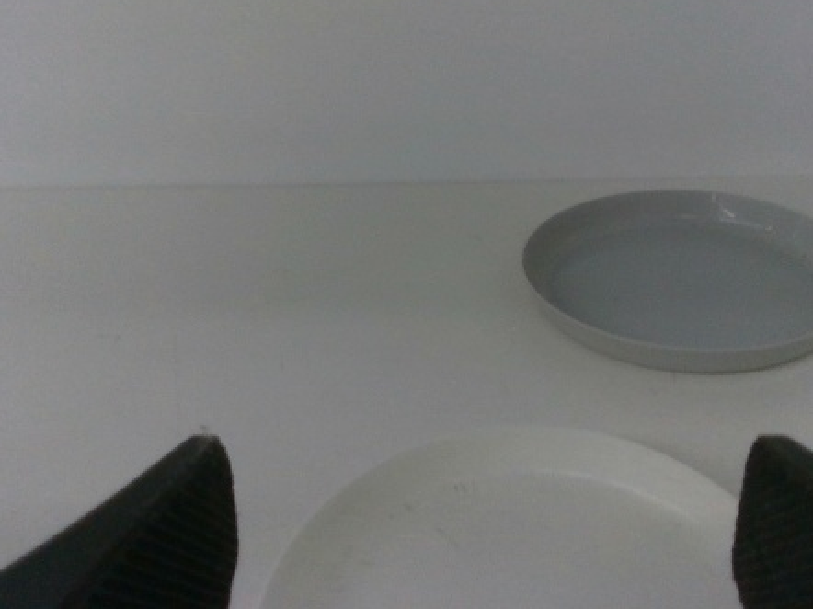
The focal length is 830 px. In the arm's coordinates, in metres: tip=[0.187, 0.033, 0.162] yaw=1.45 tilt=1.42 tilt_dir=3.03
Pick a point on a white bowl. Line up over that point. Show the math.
White bowl: at (495, 521)
Spot straight below the gripper: below the picture
Offset right in the picture ≈ 0.010 m
Offset up in the picture ≈ 0.160 m
Picture right, in the arm's axes = (cos(yaw), sin(yaw)) = (cos(1.45), sin(1.45)) = (0.121, 0.993)
Picture up, in the arm's axes = (-sin(yaw), cos(yaw)) = (-0.993, 0.121)
Move = offset right × picture right + offset up × picture up = 0.010 × (0.121, 0.993) + 0.160 × (-0.993, 0.121) = (-0.158, 0.029) m
New position = tip + move = (0.187, 0.033) + (-0.158, 0.029) = (0.029, 0.062) m
Length of the move = √((-0.158)² + 0.029²) = 0.161 m
Lined up before the move (within 0.02 m)? 0.161 ≥ 0.02, so no
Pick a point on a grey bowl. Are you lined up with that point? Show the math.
Grey bowl: at (690, 278)
Spot straight below the gripper: below the picture
Offset right in the picture ≈ 0.134 m
Offset up in the picture ≈ 0.346 m
Picture right, in the arm's axes = (cos(yaw), sin(yaw)) = (cos(1.45), sin(1.45)) = (0.121, 0.993)
Picture up, in the arm's axes = (-sin(yaw), cos(yaw)) = (-0.993, 0.121)
Move = offset right × picture right + offset up × picture up = 0.134 × (0.121, 0.993) + 0.346 × (-0.993, 0.121) = (-0.327, 0.175) m
New position = tip + move = (0.187, 0.033) + (-0.327, 0.175) = (-0.140, 0.208) m
Length of the move = √((-0.327)² + 0.175²) = 0.371 m
Lined up (within 0.02 m)? 0.371 ≥ 0.02, so no
